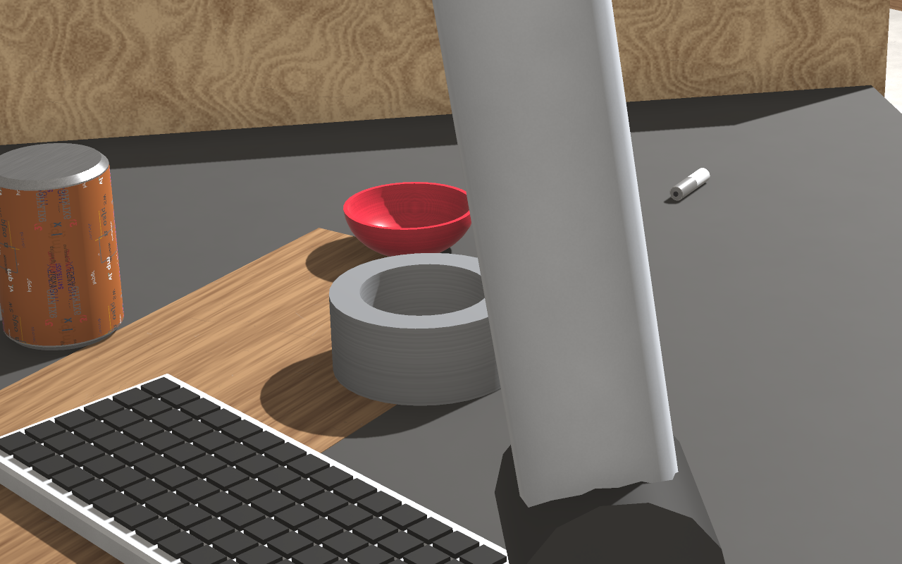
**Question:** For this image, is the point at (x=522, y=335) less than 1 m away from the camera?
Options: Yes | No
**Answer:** Yes

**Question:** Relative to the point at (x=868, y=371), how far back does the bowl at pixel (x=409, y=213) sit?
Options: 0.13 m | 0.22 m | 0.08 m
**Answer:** 0.22 m

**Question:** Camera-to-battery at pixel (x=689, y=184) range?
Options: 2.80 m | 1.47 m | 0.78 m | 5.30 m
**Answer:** 1.47 m

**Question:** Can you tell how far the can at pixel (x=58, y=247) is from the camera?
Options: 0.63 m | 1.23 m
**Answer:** 1.23 m

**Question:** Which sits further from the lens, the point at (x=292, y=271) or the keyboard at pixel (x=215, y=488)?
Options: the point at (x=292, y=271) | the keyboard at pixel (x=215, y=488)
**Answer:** the point at (x=292, y=271)

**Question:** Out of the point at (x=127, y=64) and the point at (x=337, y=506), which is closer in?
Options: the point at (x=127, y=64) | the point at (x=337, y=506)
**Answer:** the point at (x=337, y=506)

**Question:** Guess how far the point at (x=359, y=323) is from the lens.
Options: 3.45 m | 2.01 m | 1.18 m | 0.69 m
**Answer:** 1.18 m

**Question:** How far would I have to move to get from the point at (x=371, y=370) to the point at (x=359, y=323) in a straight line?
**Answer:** 0.03 m

